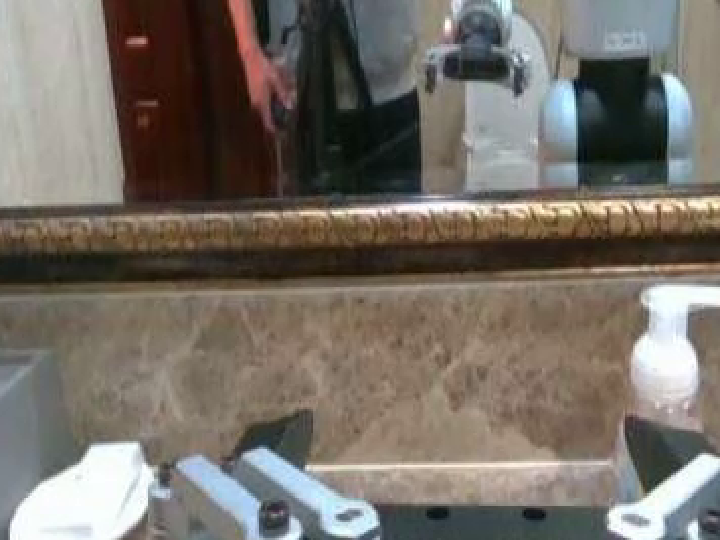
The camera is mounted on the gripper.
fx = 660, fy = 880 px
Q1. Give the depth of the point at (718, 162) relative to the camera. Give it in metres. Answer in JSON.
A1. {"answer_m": 2.591}

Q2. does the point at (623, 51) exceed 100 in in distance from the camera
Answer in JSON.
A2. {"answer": false}

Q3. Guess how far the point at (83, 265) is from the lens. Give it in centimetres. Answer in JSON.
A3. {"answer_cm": 56.9}

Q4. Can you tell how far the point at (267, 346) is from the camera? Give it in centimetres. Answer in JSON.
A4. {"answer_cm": 55.9}

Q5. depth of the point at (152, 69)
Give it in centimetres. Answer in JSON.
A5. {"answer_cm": 184.1}

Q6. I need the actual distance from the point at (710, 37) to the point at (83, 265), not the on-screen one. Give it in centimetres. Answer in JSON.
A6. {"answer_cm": 261.4}

